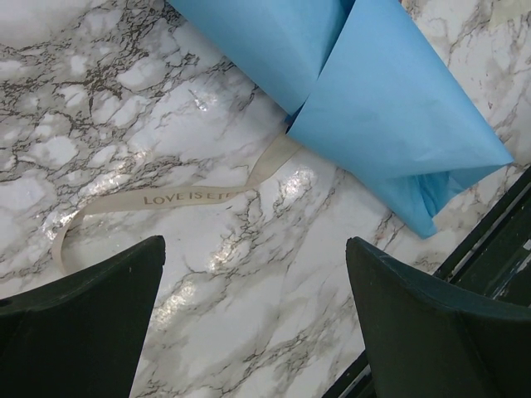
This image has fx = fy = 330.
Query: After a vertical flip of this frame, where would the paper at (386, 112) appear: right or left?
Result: Right.
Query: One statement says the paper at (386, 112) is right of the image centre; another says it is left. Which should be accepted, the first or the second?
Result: The first.
